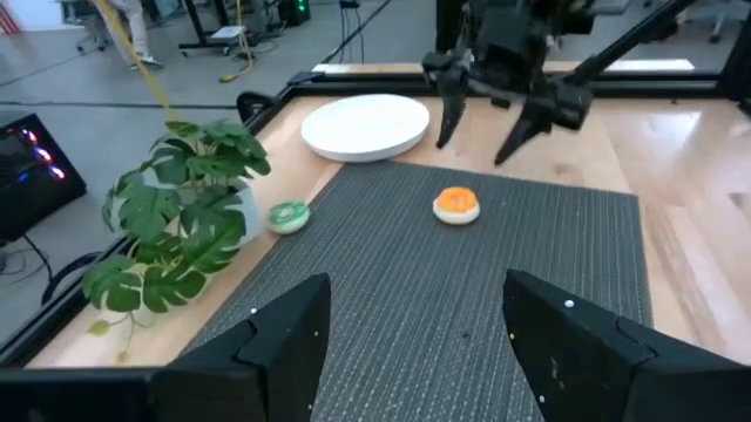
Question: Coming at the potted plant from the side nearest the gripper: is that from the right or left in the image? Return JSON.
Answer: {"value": "right"}

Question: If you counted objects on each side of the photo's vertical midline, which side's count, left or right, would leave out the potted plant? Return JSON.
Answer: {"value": "right"}

